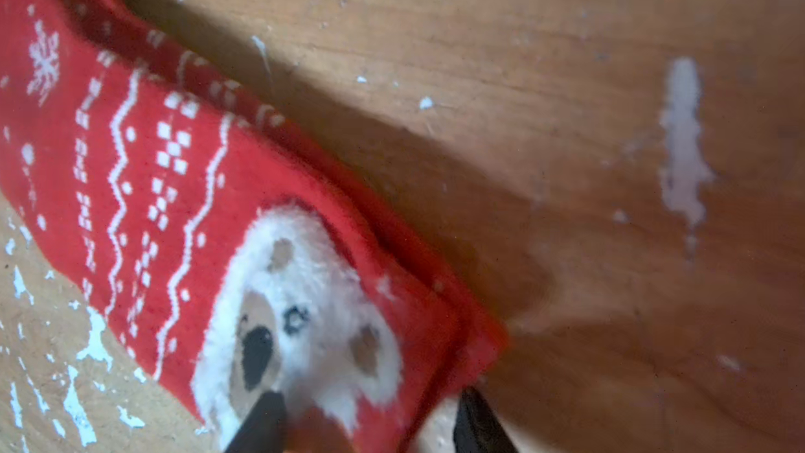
Q: Work out how far the gripper fingertips are from the red sock at (256, 278). Use cm. Format: JSON
A: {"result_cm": 3.8}
